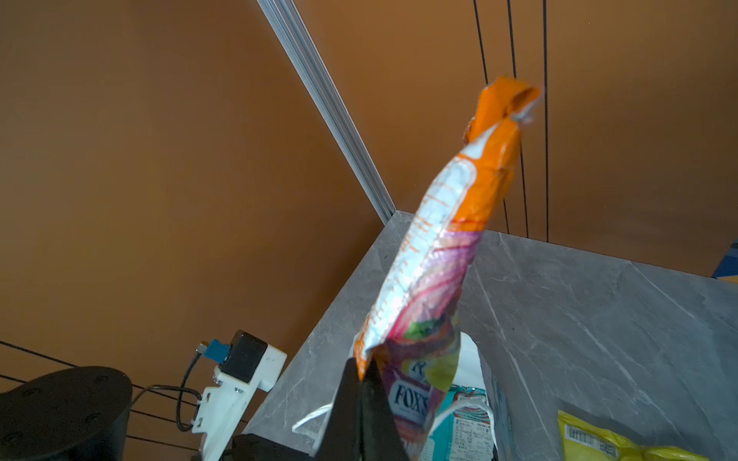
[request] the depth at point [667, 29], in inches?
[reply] The depth is 9.7 in.
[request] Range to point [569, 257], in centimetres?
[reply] Point [569, 257] sits about 48.9 cm away.
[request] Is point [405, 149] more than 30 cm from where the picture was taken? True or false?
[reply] true
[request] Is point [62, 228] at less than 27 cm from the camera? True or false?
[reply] false
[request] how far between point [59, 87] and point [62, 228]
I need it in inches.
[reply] 7.0 in
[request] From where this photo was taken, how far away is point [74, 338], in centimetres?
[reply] About 39.4 cm.
